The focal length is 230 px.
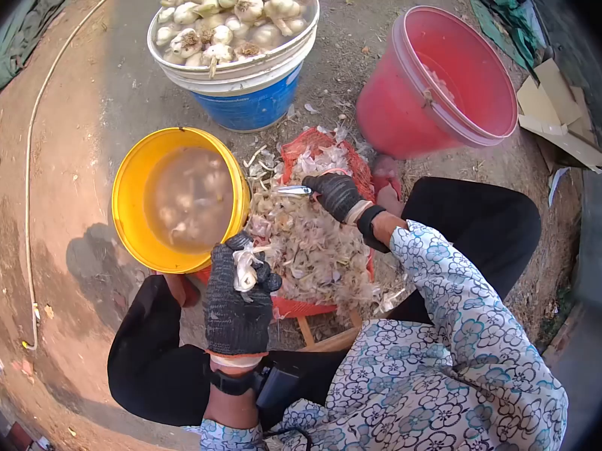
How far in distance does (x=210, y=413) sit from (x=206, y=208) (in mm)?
392

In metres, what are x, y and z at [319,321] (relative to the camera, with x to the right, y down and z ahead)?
(0.057, 0.285, 0.649)

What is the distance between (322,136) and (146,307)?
589 millimetres

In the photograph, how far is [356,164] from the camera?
61.7 cm

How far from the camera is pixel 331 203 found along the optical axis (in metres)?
0.43

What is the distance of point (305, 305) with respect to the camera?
1.863 feet

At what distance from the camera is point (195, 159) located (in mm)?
447

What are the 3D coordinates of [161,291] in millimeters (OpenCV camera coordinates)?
(-280, 132, 393)

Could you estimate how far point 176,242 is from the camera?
46.3 cm

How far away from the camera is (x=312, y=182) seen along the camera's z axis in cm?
44.5

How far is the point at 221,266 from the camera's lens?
0.764 ft

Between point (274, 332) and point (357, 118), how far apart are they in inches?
26.24

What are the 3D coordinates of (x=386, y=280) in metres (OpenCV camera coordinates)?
(0.261, 0.168, 0.662)

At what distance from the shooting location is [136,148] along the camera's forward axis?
333 mm

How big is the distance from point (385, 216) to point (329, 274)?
0.872 ft

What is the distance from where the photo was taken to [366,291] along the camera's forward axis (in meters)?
0.58

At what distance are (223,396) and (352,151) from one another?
24.40 inches
